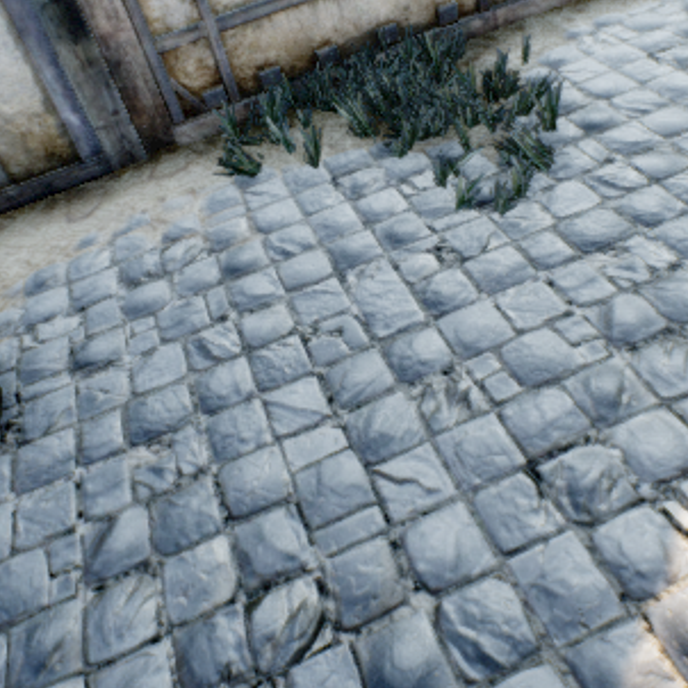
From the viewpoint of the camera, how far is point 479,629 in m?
2.20

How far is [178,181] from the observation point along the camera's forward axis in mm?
4237

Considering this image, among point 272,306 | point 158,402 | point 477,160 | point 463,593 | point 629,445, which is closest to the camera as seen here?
point 463,593

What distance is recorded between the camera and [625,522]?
2303mm

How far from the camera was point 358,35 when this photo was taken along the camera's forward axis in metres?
4.46

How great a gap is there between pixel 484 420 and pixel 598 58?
8.80 ft

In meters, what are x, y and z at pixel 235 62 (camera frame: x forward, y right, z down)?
(4.32, -0.68, -1.77)

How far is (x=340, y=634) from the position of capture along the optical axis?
228 cm

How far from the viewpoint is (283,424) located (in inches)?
111

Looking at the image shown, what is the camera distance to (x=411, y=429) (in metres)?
2.69

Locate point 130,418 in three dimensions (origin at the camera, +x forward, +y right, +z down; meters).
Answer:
(3.02, -0.86, 0.27)

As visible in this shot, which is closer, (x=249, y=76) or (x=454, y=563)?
(x=454, y=563)

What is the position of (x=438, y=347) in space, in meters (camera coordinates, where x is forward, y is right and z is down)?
(2.92, 0.37, -0.01)

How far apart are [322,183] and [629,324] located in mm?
1803

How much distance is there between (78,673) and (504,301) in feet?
6.40

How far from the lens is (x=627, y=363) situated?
8.77 ft

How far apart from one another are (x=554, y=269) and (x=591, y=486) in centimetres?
100

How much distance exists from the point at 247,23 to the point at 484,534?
128 inches

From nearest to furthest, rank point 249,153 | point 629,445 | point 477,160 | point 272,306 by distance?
point 629,445, point 272,306, point 477,160, point 249,153

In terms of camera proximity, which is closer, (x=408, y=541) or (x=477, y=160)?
(x=408, y=541)

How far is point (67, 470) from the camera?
9.55 ft

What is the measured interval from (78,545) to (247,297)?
1240 mm

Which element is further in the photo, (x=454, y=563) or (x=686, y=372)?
(x=686, y=372)
